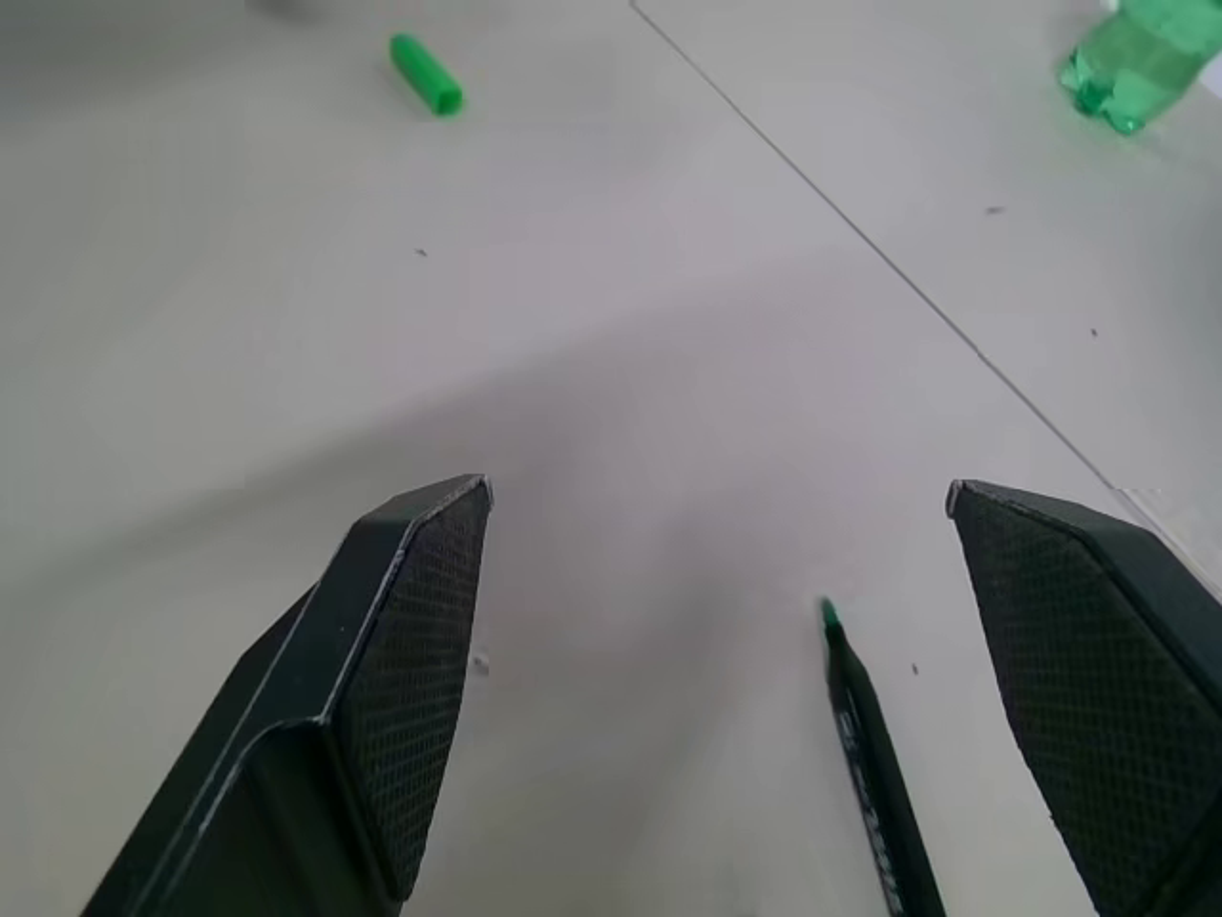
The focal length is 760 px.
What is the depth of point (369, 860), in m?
0.065
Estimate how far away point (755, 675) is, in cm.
17.1
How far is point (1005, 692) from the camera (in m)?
0.088
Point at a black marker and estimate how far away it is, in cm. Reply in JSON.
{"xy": [871, 765], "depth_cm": 16.6}
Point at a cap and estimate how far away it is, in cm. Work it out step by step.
Position in the image: (428, 75)
Endpoints: (392, 36), (458, 113)
Apparent span = √((458 − 392)² + (113 − 36)²) = 101 px
Physical span ≈ 3.3 cm
Distance = focal length × physical span ÷ apparent span = 760 × 3.3 ÷ 101 = 24.8 cm
